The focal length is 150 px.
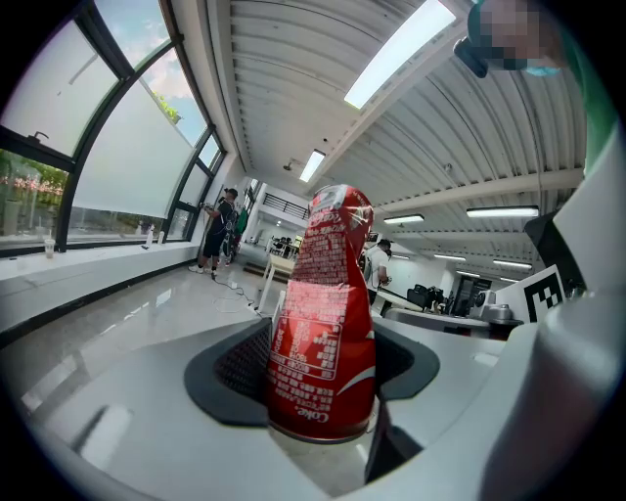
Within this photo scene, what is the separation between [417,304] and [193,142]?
4851 mm

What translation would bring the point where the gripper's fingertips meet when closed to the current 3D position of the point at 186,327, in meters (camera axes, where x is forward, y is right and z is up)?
(0.926, -1.186, -0.685)

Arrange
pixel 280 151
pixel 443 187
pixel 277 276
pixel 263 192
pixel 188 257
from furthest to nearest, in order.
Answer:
pixel 263 192 → pixel 277 276 → pixel 280 151 → pixel 188 257 → pixel 443 187

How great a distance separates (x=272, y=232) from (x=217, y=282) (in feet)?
9.700

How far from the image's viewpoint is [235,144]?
2.478 meters

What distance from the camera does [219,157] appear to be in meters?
2.631

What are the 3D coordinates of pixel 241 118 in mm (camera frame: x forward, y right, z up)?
(1955, -1256, 2293)

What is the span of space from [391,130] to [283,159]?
239.2 cm

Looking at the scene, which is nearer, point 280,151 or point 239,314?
point 239,314

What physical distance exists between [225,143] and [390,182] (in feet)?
11.195

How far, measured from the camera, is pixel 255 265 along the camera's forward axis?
3.978m

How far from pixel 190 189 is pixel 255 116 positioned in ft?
5.625

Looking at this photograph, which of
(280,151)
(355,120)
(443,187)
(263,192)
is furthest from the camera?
(263,192)

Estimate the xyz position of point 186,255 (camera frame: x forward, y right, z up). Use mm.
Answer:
(2279, -2360, -136)

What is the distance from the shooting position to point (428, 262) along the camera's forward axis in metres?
4.174

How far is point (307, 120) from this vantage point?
1.778 meters

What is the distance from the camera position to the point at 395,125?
136.5 centimetres

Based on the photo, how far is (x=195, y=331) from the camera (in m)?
1.053

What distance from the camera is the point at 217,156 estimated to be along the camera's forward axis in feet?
8.471

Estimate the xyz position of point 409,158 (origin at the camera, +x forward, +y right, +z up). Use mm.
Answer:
(1778, 1452, 1360)

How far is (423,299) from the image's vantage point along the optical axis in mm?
2302

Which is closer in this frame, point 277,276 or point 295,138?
point 295,138

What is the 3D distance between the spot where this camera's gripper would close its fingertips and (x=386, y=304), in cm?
286.6

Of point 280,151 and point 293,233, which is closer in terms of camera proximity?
point 280,151

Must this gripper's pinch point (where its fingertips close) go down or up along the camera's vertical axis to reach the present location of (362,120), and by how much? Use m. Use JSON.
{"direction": "up", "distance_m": 1.577}

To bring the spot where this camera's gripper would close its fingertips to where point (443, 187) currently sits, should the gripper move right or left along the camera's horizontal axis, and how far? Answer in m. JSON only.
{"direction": "right", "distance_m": 2.273}

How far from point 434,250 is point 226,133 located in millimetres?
6261
